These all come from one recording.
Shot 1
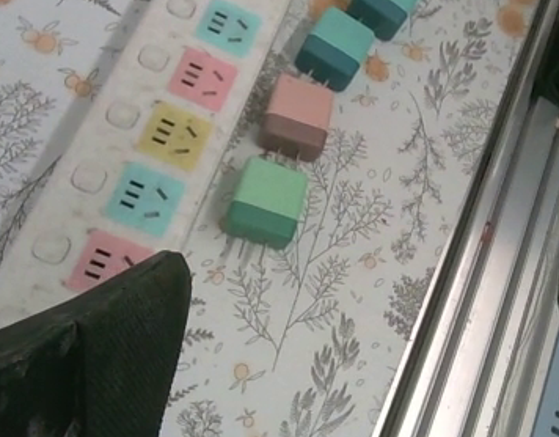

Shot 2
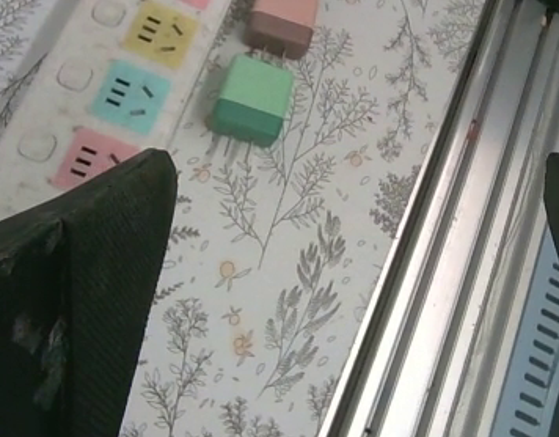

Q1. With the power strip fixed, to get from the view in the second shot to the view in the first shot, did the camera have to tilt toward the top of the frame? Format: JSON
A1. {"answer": "yes"}

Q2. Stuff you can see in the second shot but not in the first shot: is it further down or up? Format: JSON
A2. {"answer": "down"}

